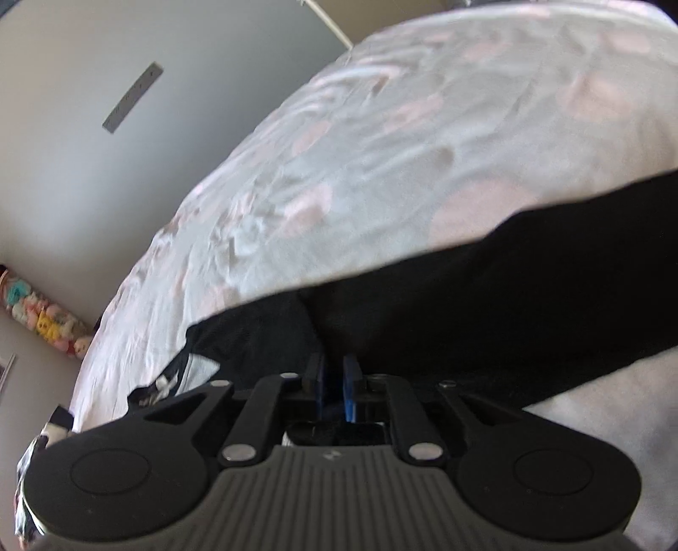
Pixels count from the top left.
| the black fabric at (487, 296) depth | 13.7 cm |
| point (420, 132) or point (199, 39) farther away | Point (199, 39) |
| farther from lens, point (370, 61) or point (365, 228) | Point (370, 61) |
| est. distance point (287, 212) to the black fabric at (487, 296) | 23.9 cm |
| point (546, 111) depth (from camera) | 16.9 cm |
